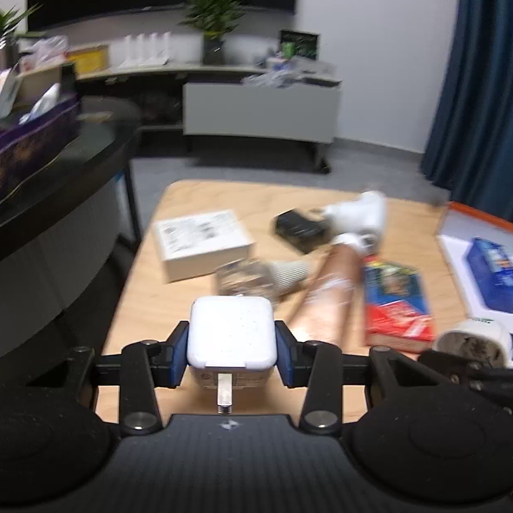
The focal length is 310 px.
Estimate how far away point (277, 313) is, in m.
0.244
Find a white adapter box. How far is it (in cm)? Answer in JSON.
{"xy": [197, 244], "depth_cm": 25.9}
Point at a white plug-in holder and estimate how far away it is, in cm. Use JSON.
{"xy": [231, 340], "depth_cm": 13.2}
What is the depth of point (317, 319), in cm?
21.5
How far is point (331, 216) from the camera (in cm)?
29.6
